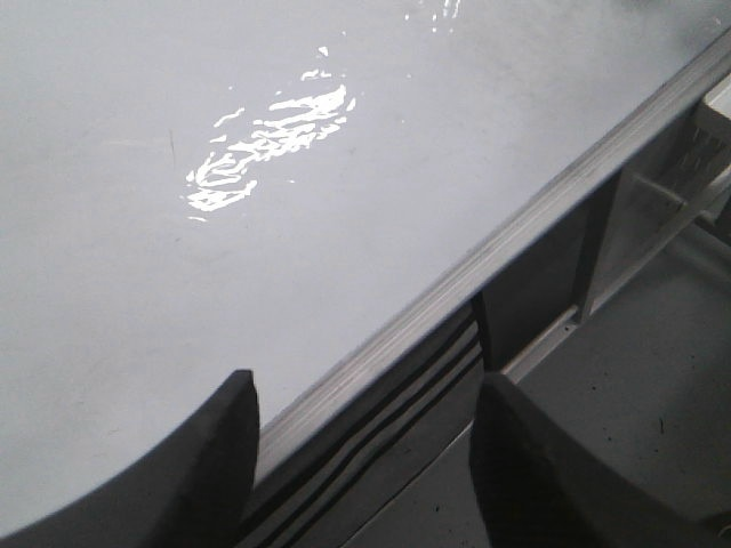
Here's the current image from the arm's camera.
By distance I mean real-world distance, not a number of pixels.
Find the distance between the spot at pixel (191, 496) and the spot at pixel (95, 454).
7.8 in

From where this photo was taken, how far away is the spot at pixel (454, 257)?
11.5 in

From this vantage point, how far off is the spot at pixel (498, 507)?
3.8 in

